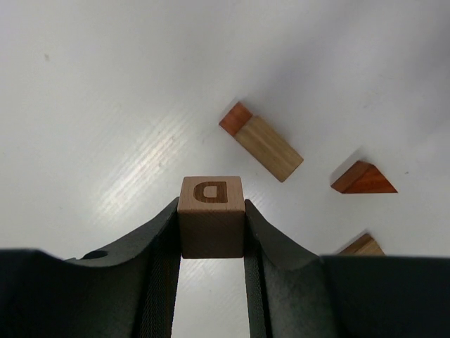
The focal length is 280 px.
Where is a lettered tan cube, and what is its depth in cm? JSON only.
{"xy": [211, 207], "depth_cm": 12.3}
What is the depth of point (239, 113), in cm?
27.1
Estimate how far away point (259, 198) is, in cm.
30.3
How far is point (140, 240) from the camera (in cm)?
8.8
